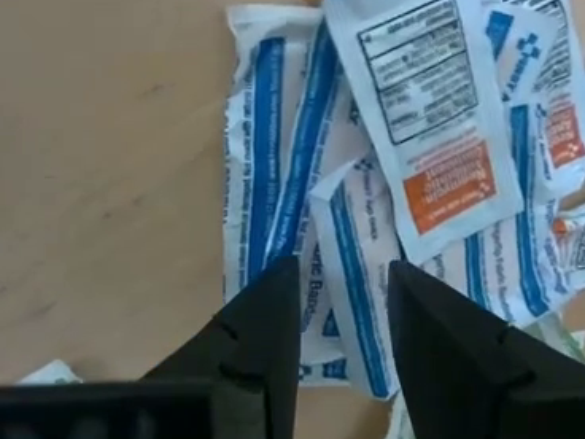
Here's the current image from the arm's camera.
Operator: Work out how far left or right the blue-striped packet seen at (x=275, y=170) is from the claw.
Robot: 0.6 inches left
